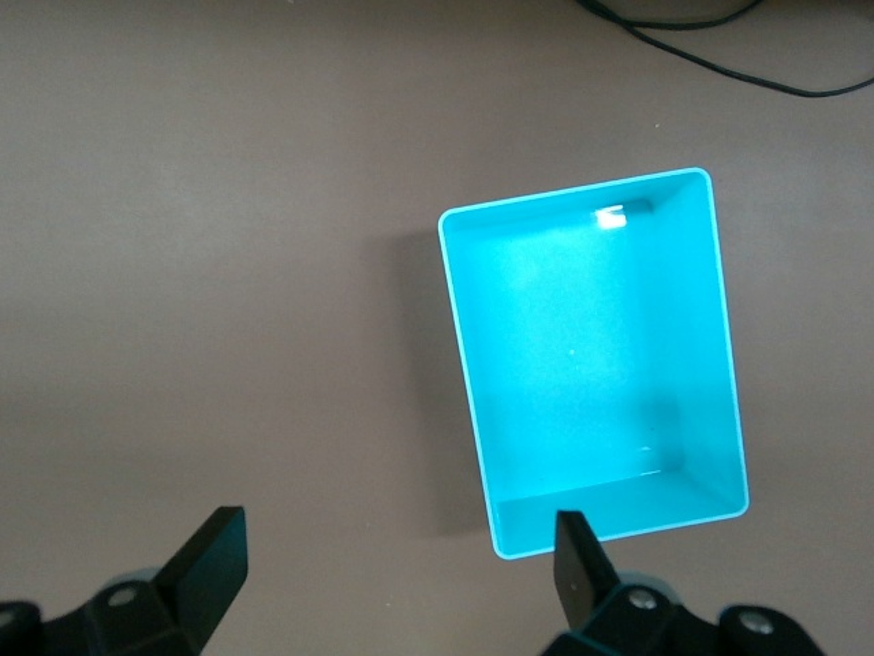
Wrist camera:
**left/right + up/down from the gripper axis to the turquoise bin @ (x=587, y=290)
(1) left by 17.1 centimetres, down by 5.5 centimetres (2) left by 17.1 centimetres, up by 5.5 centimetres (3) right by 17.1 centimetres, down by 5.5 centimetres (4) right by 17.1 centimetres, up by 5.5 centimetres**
(4)

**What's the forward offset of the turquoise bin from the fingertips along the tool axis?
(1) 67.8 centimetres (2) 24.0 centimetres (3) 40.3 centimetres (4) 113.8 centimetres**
(3)

